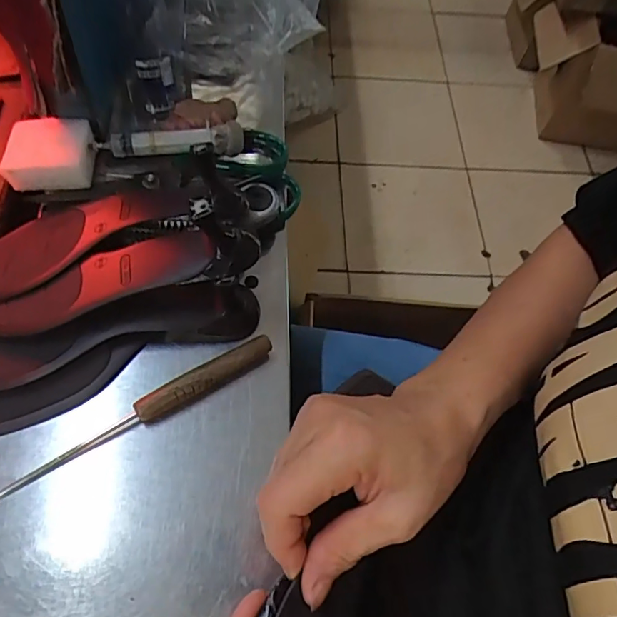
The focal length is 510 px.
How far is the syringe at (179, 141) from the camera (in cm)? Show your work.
Edge pixels: (98, 145), (243, 143)
Actual span ≈ 11.8 cm
Apparent span = √((243 − 98)² + (145 − 143)²) = 145 px
Depth = focal length × actual span / apparent span = 510 × 11.8 / 145 = 41.5 cm
